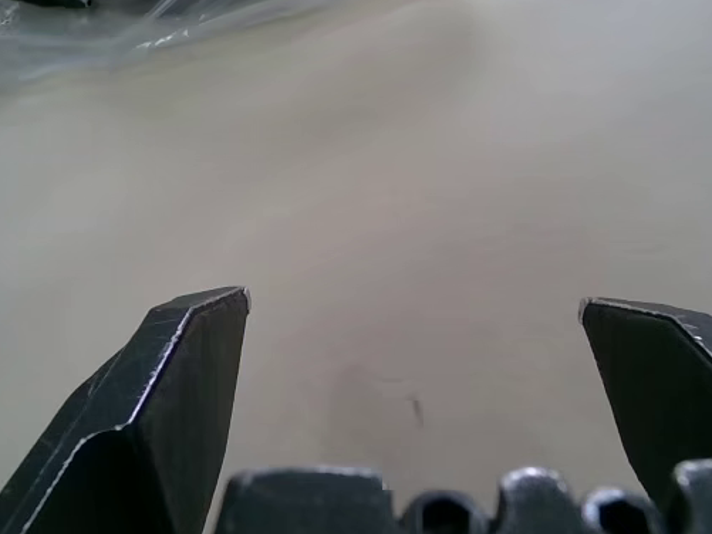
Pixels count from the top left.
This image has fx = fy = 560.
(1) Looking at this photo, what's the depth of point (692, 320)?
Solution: About 7.3 cm from the camera.
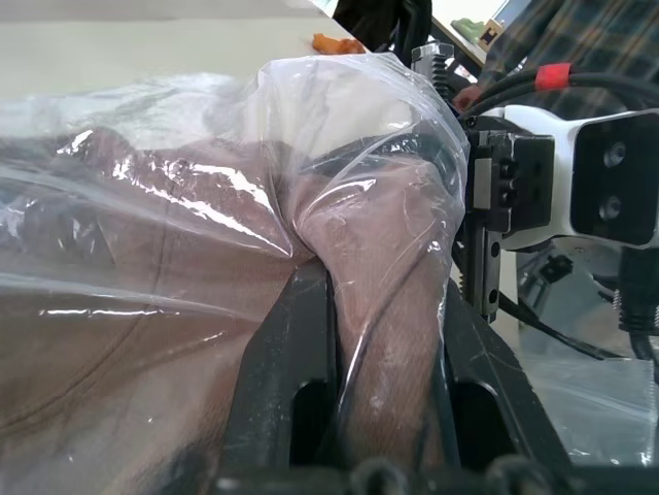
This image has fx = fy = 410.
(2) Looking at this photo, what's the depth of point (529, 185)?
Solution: About 15.8 cm from the camera.
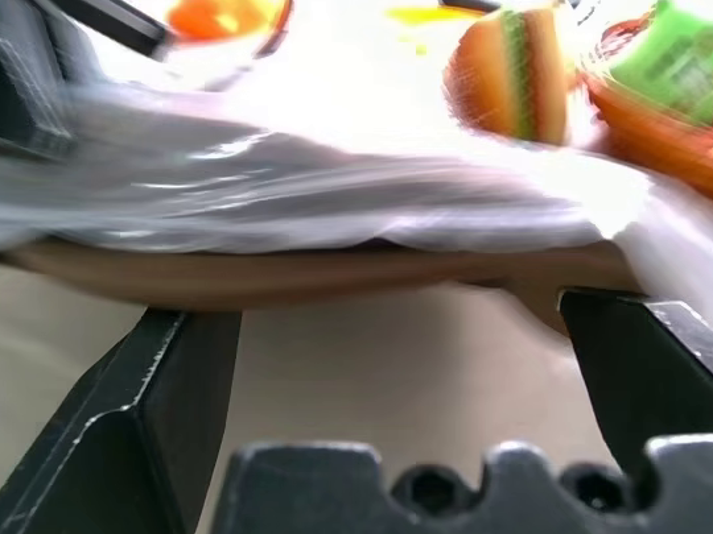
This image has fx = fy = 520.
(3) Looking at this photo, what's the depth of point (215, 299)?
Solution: About 7.5 cm from the camera.
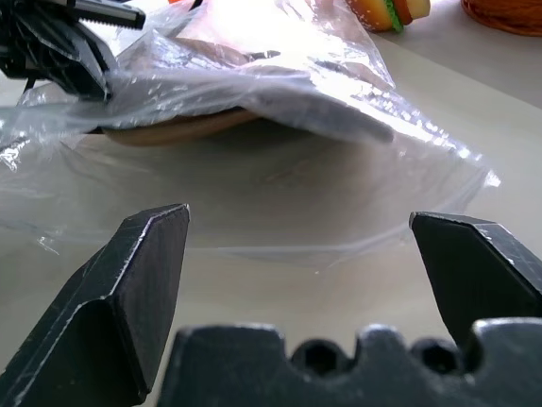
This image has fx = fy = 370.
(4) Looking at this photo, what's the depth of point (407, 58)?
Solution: About 29.5 cm from the camera.
